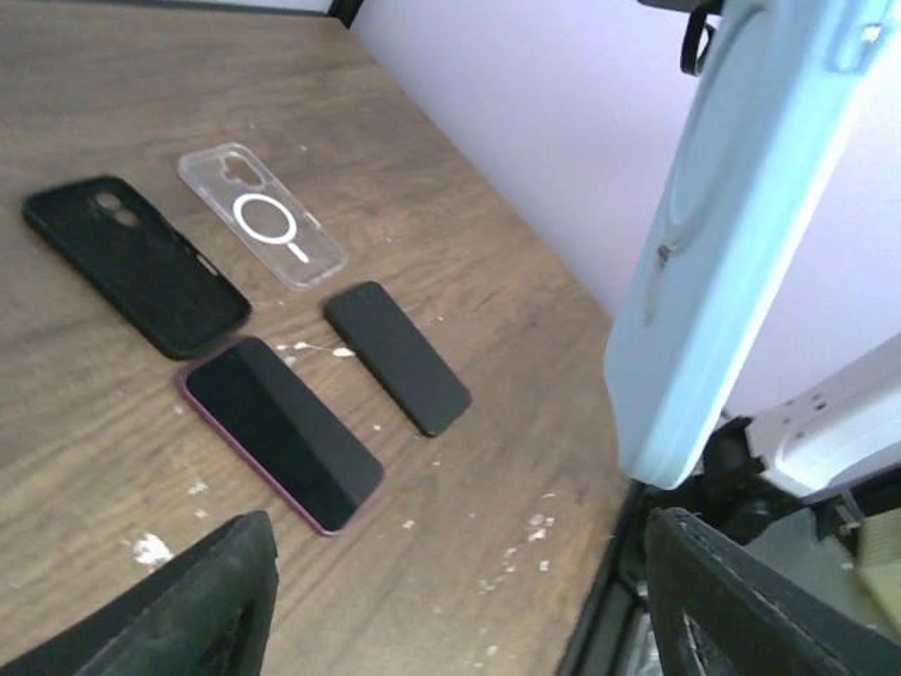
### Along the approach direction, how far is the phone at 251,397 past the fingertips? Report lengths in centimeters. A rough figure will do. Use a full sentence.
Projected onto the approach axis, the distance from the fingertips to the phone at 251,397 comes to 26 centimeters.

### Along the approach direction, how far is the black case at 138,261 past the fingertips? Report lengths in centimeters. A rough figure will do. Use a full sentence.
Projected onto the approach axis, the distance from the fingertips to the black case at 138,261 comes to 31 centimeters.

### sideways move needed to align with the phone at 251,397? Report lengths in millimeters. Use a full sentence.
The lateral move that lines the hand up with the phone at 251,397 is 141 millimeters to the left.

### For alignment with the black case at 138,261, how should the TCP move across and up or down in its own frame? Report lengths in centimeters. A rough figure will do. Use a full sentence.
The alignment correction needed for the black case at 138,261 in gripper coordinates is 23 centimeters to the left and 4 centimeters down.

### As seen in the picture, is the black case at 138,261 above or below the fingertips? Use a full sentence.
In the picture, the black case at 138,261 is above the fingertips.

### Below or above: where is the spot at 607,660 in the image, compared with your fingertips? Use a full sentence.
In the image, the spot at 607,660 is below the fingertips.

